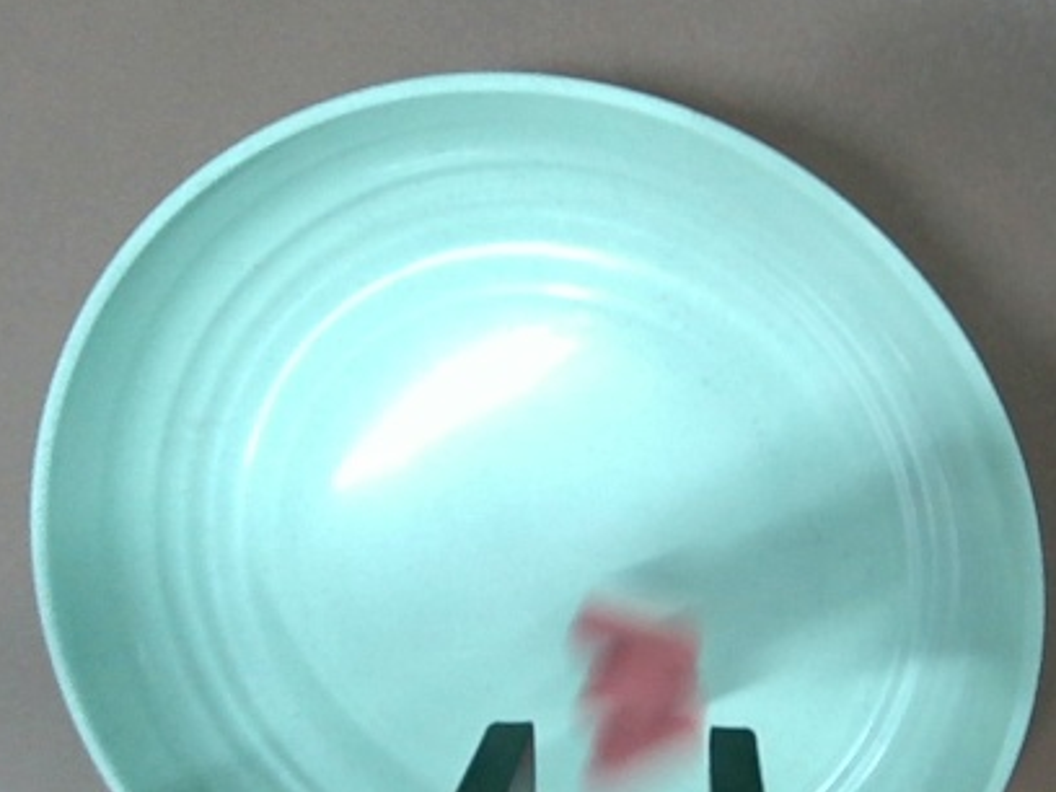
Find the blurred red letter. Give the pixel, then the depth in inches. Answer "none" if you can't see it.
(640, 689), 8.5 inches
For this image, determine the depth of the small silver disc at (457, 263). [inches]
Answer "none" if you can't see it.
none
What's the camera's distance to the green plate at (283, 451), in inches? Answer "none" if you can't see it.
8.5 inches
